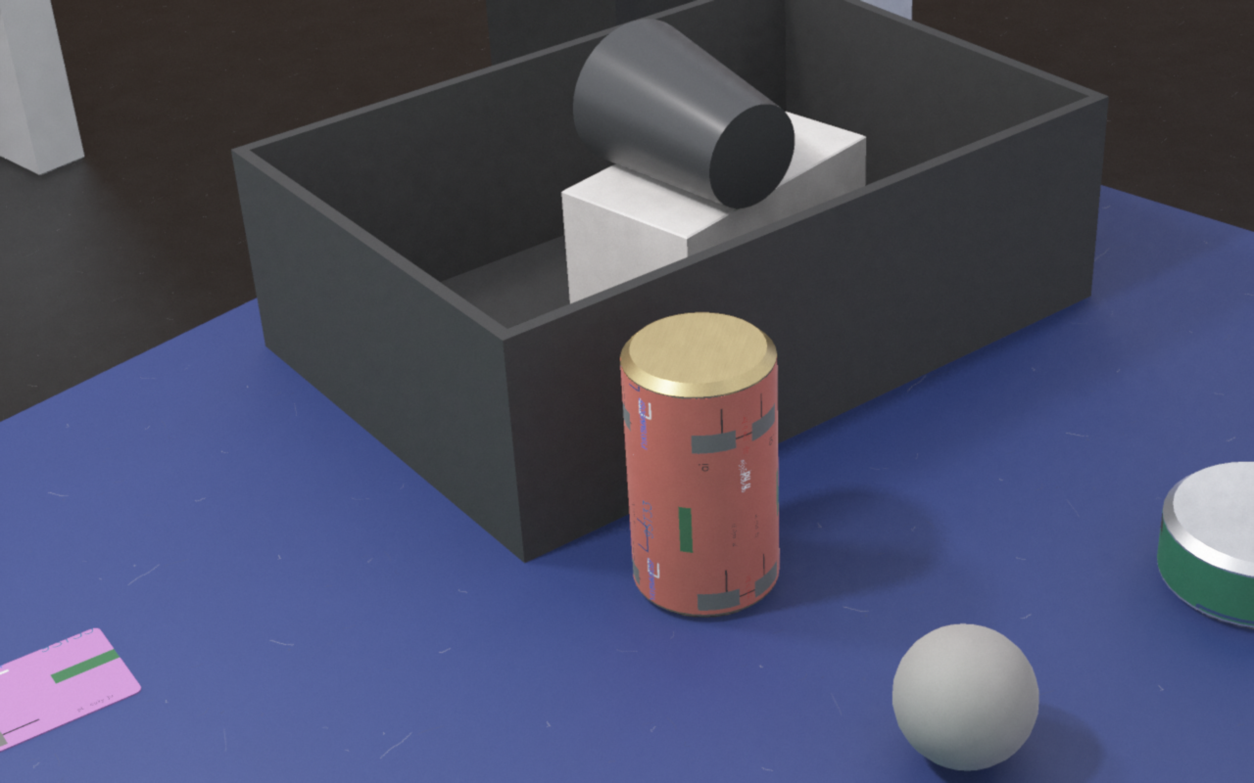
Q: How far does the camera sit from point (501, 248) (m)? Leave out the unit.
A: 1.138
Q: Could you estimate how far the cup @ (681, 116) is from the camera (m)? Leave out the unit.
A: 0.982
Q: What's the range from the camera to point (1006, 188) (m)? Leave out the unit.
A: 0.993
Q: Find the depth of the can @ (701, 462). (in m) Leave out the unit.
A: 0.804
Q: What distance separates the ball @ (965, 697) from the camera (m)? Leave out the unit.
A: 0.731
